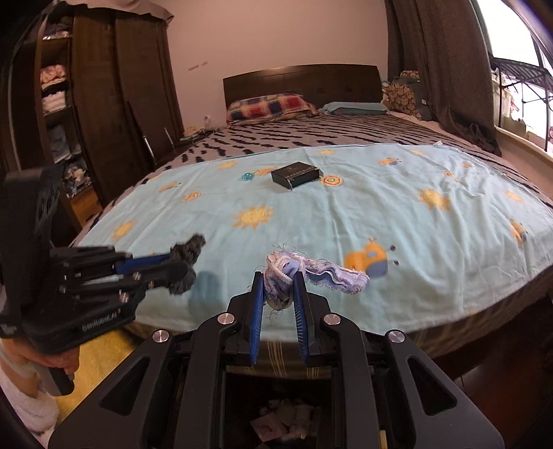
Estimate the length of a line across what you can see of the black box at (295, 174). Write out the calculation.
Physical size ≈ 8.4 cm
Endpoints: (275, 182), (316, 167)
Size in the image = √((316 − 275)² + (182 − 167)²) = 44 px
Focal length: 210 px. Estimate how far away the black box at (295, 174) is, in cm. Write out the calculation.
Distance from the camera = focal length × physical size ÷ size in the image = 210 × 8.4 ÷ 44 = 40.1 cm
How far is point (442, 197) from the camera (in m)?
0.259
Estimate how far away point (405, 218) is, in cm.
23.8
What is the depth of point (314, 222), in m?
0.272
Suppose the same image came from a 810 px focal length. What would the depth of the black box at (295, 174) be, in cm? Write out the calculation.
Distance from the camera = focal length × physical size ÷ size in the image = 810 × 8.4 ÷ 44 = 154.6 cm
